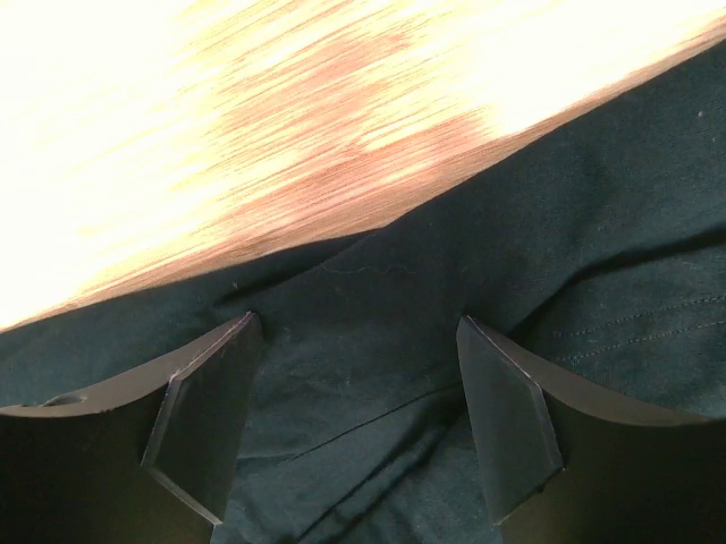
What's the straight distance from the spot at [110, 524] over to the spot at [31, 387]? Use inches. 5.6
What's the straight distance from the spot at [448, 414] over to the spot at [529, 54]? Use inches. 4.8
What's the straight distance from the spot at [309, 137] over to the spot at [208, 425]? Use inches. 3.3
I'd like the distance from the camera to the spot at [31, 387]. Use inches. 6.9
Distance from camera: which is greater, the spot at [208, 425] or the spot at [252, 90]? spot at [252, 90]
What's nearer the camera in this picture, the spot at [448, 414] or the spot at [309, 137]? spot at [309, 137]
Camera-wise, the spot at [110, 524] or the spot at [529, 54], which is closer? spot at [110, 524]
